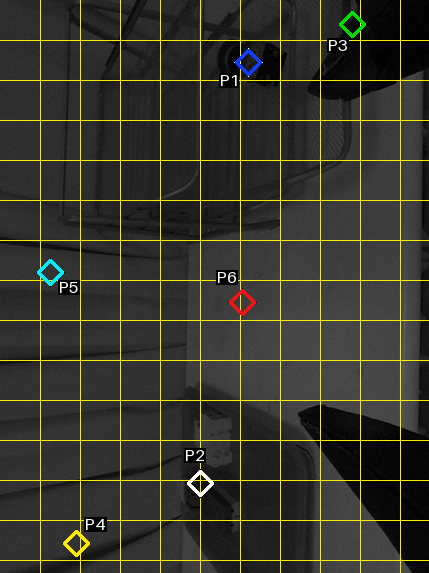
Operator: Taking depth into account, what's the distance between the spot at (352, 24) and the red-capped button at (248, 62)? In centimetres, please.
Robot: 34.4cm
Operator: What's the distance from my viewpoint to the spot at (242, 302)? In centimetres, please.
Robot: 59.4cm
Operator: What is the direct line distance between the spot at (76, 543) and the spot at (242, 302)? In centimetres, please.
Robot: 48.5cm
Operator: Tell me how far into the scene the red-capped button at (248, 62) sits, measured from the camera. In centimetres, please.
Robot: 38.1cm
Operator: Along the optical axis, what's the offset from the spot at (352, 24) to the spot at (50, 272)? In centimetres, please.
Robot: 51.7cm
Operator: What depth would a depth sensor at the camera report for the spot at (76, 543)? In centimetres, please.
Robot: 62.2cm
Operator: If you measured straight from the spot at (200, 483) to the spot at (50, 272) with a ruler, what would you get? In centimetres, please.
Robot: 43.9cm
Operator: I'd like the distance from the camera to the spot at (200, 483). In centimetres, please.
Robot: 66.2cm
